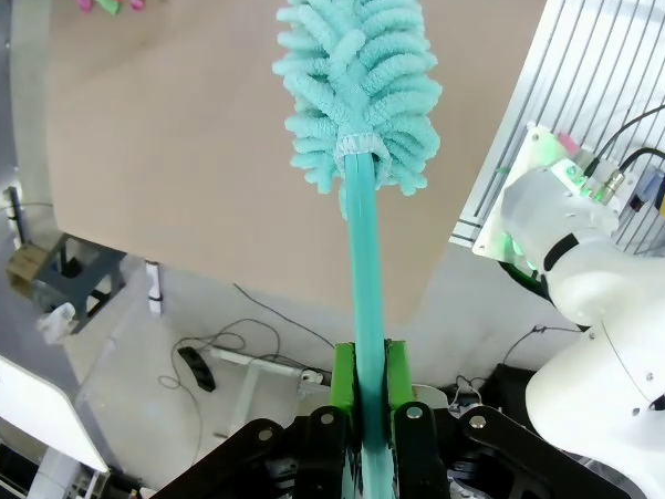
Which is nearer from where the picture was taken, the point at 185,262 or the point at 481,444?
the point at 481,444

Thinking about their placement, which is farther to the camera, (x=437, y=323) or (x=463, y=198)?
(x=437, y=323)

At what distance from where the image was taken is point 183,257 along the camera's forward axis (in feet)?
1.859

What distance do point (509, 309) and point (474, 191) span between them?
3.931 feet

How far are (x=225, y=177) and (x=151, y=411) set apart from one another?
8.703ft

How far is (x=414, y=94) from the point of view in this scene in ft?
0.406

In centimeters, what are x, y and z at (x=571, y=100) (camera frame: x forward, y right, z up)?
(50.5, 36.0, 22.8)

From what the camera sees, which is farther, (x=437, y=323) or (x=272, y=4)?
(x=437, y=323)

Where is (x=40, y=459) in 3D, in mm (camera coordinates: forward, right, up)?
(3834, -3965, -2806)

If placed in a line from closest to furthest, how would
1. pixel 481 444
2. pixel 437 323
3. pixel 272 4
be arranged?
pixel 481 444, pixel 272 4, pixel 437 323

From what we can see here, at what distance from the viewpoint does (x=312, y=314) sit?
178.5cm

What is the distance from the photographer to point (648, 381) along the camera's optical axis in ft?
0.908

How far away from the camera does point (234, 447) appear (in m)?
0.094

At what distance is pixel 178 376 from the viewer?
7.231 ft

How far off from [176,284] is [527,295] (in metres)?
1.577

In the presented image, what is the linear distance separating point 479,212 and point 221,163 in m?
0.409

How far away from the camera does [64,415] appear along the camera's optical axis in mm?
981

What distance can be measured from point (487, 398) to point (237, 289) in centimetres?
136.4

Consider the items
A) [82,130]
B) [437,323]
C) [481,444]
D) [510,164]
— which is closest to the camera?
[481,444]

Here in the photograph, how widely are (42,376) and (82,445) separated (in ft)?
7.116

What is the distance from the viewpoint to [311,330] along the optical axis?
6.044 feet

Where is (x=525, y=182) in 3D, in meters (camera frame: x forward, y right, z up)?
(0.566, 0.296, 0.105)

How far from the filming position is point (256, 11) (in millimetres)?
374
